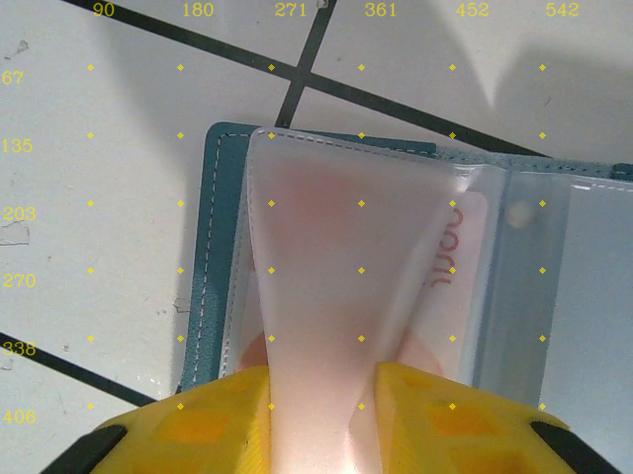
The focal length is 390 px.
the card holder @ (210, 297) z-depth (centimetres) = 10.4
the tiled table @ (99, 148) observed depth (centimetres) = 11.0
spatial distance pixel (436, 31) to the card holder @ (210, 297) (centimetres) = 9.2
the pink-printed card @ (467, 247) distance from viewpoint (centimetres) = 9.6
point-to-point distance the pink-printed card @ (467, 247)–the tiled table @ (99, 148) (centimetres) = 10.3
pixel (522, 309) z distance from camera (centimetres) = 9.3
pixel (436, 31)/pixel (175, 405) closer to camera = pixel (175, 405)
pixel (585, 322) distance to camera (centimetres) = 9.1
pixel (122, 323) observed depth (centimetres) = 11.0
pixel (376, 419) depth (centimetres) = 9.3
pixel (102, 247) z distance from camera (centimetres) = 11.0
